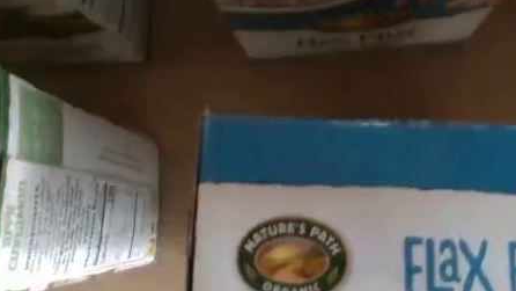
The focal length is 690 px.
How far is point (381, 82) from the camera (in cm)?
39.5
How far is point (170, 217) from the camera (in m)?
0.39
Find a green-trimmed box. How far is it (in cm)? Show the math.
Position in the image: (37, 191)
Endpoints: (37, 89), (37, 290)
Apparent size = 290 - 89 = 201 px
True size ≈ 6.3 cm
Depth = focal length × true size / apparent size = 690 × 6.3 / 201 = 21.6 cm
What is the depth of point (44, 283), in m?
0.23
